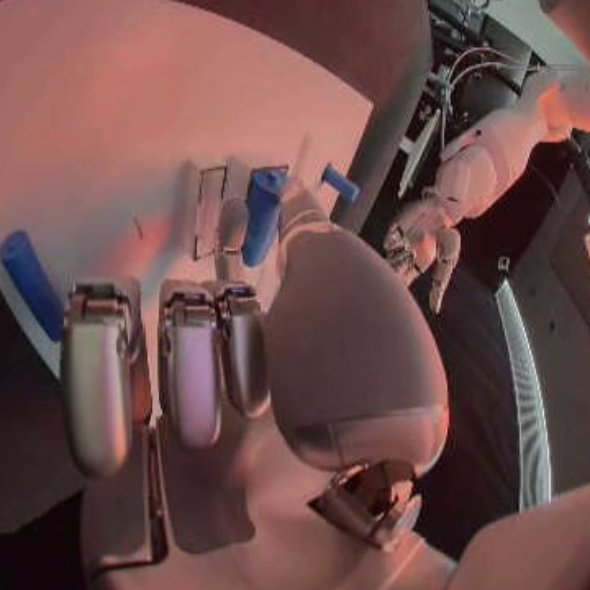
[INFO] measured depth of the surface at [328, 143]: 21 cm
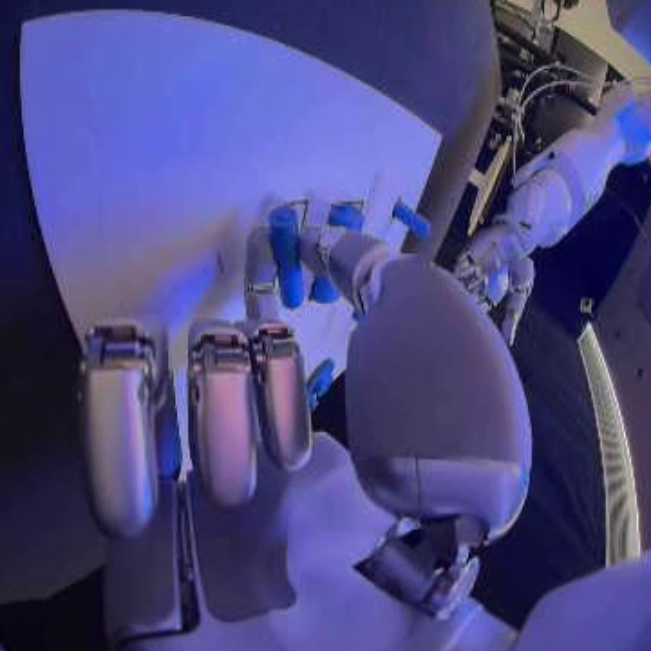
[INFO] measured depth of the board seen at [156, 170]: 8 cm
